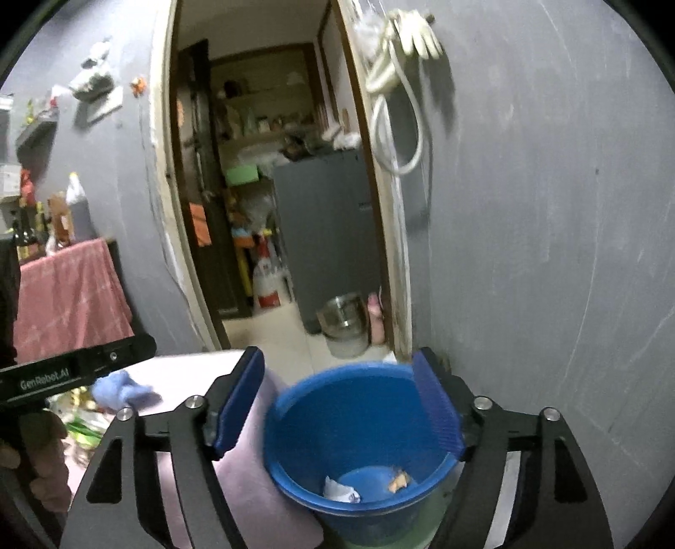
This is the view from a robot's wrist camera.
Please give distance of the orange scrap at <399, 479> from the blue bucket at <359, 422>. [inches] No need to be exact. 6
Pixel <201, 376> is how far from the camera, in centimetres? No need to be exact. 32
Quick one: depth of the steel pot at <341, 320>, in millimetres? 1068
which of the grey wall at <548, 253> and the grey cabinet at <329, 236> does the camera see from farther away grey cabinet
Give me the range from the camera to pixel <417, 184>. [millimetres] 791
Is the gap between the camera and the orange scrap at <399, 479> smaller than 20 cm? no
